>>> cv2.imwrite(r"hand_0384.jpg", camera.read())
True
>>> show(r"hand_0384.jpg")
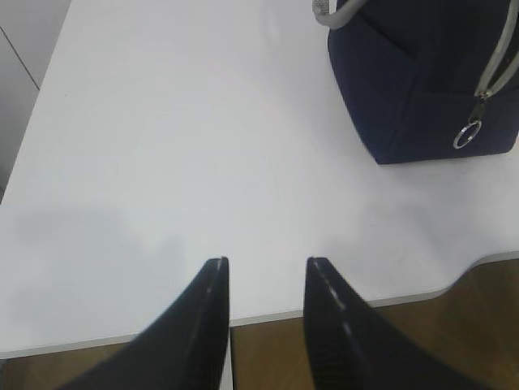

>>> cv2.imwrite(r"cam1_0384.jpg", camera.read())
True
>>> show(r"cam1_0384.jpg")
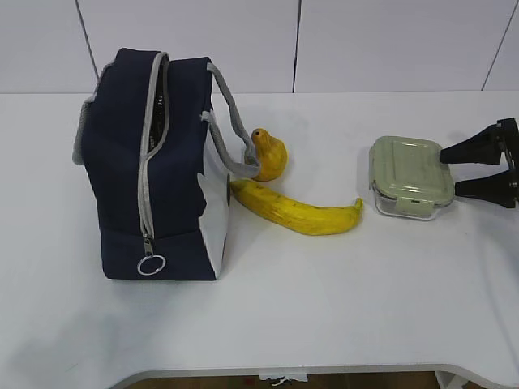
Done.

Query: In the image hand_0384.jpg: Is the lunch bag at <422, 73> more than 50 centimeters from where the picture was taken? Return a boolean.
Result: False
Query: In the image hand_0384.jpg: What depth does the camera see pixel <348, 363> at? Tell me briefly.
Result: The camera is 7 centimeters from pixel <348, 363>.
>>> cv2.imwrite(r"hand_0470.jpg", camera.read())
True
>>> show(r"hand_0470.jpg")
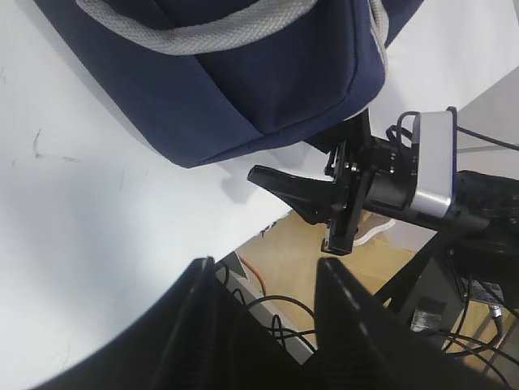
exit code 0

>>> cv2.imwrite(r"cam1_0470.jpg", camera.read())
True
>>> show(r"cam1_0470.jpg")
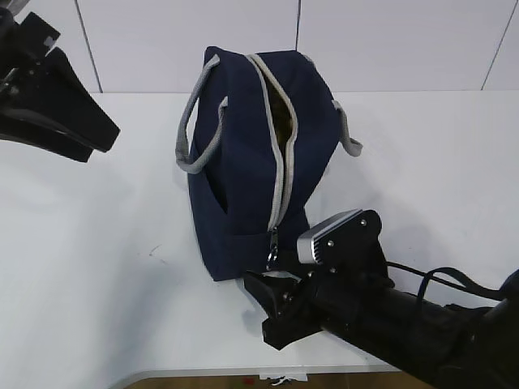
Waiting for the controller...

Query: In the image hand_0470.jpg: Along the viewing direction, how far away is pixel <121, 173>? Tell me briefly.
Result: It's about 30 centimeters away.
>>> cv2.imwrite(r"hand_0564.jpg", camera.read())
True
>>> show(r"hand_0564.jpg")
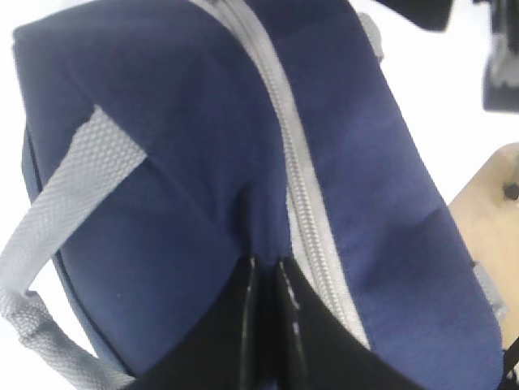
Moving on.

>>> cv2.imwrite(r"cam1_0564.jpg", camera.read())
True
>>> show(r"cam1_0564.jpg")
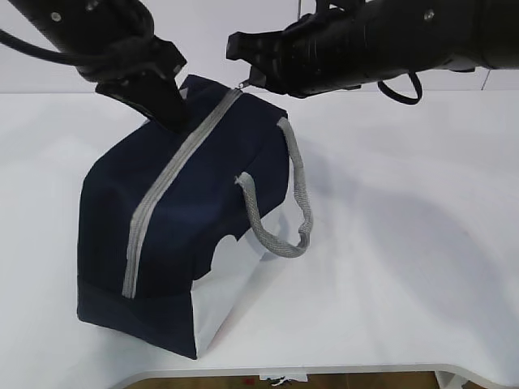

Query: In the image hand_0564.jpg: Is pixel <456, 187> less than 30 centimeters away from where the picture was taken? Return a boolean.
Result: False
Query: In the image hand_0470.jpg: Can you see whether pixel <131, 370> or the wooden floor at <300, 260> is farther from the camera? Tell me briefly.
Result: It's the wooden floor at <300, 260>.
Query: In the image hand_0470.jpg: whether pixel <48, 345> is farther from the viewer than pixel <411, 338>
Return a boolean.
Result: True
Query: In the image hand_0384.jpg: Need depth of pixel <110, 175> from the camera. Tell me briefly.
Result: Looks like 41 centimeters.
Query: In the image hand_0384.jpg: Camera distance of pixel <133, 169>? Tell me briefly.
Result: Pixel <133, 169> sits about 41 centimeters away.
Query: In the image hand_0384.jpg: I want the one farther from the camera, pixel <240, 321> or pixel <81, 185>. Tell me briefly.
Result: Pixel <81, 185>, it's more distant.
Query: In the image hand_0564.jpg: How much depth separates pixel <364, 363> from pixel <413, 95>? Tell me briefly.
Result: Looks like 31 centimeters.
